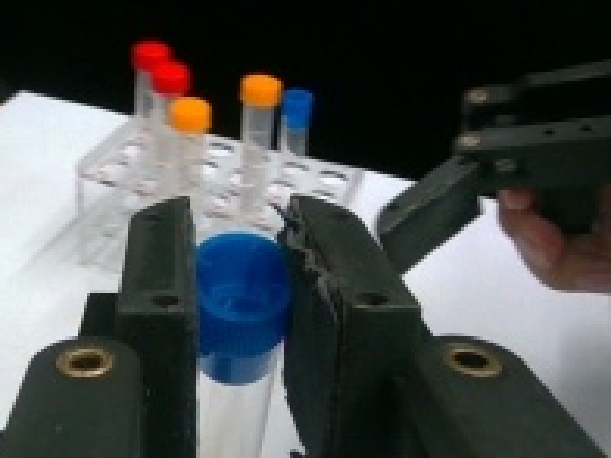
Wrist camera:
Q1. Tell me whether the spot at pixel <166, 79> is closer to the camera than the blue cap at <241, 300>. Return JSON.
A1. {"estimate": false}

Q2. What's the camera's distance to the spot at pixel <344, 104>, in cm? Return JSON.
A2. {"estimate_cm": 108.0}

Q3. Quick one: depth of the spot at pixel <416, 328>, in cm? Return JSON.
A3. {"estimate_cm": 6.9}

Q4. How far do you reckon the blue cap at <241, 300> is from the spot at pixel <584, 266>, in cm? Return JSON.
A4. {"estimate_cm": 19.4}

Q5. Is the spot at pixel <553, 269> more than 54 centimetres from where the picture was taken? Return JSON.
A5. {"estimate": false}

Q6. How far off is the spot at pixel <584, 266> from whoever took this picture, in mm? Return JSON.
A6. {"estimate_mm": 256}

